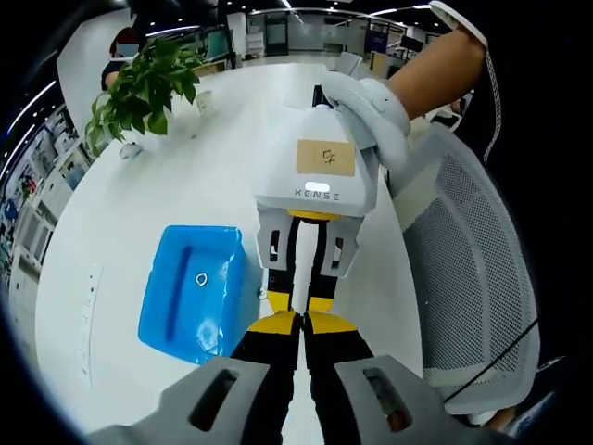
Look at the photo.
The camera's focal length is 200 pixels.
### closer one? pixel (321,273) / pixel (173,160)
pixel (321,273)

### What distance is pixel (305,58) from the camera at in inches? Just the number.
156.2

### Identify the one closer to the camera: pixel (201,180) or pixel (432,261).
pixel (432,261)

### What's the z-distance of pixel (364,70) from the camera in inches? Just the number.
148.8

